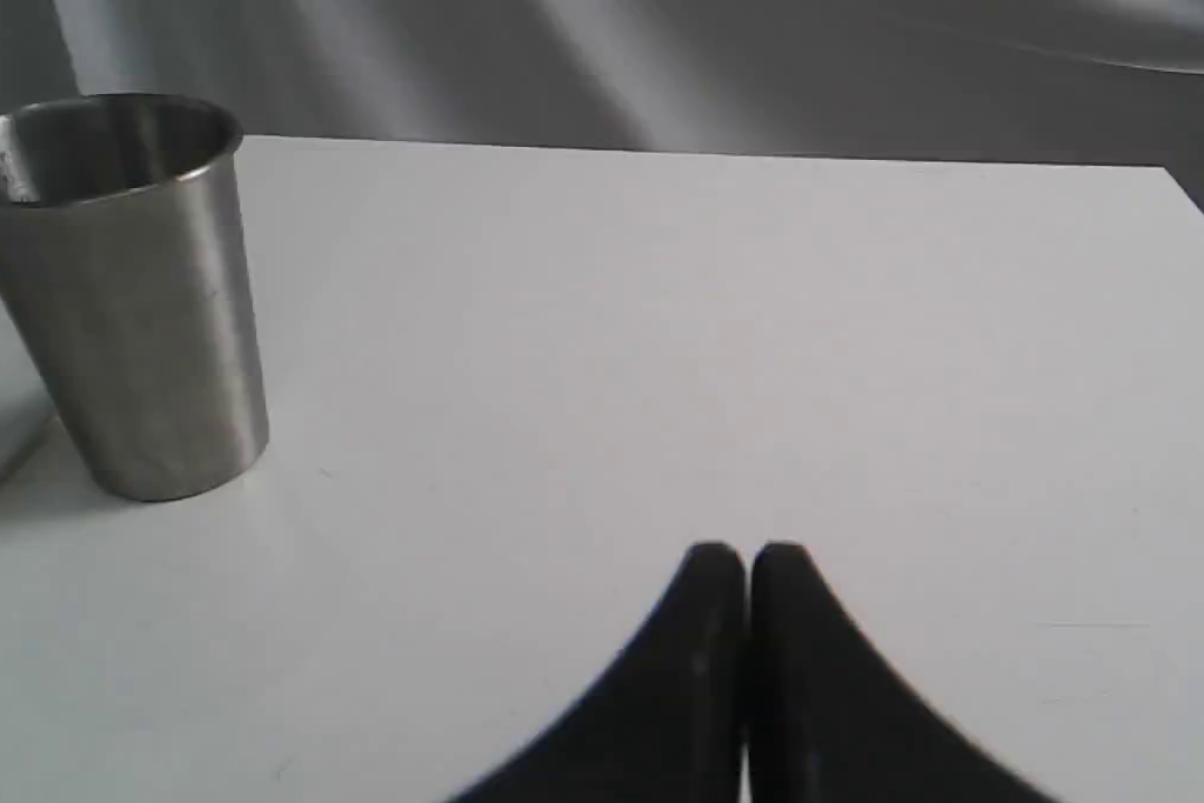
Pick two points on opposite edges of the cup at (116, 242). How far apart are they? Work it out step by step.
True span ≈ 13.6 cm
Edge pixels: (103, 95), (140, 500)
Span in the image = √((140 - 103)² + (500 - 95)²) = 407 px
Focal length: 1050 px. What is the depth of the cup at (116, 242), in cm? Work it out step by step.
Depth = focal length × true span / span in the image = 1050 × 13.6 / 407 = 35.1 cm
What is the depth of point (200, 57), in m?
0.73
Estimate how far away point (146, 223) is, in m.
0.30
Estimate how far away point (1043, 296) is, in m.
0.56
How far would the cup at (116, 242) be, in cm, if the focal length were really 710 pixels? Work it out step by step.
Depth = focal length × true span / span in the image = 710 × 13.6 / 407 = 23.7 cm
